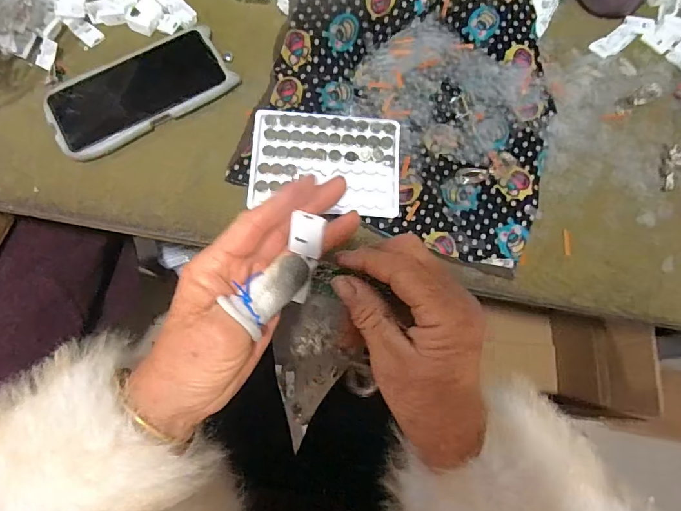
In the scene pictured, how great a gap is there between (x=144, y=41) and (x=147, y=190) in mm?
166

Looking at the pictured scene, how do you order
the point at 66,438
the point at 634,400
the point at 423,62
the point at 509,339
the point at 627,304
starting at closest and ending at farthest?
the point at 66,438, the point at 627,304, the point at 423,62, the point at 634,400, the point at 509,339

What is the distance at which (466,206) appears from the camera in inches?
15.55

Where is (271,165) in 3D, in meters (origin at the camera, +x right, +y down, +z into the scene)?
(-0.063, -0.080, 0.379)

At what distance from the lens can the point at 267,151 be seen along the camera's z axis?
0.379 m

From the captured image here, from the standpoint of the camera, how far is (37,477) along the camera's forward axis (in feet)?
0.669

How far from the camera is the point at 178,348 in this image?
0.225 meters

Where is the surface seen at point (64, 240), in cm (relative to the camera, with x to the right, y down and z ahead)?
(-40.8, -2.3, 60.0)

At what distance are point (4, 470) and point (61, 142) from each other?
0.285 meters

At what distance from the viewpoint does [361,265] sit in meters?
0.257

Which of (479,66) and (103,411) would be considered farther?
(479,66)

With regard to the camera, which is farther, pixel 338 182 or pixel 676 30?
pixel 676 30

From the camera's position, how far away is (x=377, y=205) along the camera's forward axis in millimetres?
385

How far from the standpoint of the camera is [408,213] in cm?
38.7

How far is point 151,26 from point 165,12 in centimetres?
2.0

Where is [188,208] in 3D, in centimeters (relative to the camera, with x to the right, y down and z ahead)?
(-13.8, -4.3, 37.9)

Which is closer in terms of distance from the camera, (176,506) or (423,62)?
(176,506)

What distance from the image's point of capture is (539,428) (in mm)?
264

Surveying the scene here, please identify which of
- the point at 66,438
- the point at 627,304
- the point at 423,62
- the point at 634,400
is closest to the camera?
the point at 66,438

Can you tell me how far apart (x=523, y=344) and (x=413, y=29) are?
0.964 meters

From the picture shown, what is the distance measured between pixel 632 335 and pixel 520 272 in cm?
57.9

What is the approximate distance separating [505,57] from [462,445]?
36.9cm

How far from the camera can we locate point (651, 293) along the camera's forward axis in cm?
39.3
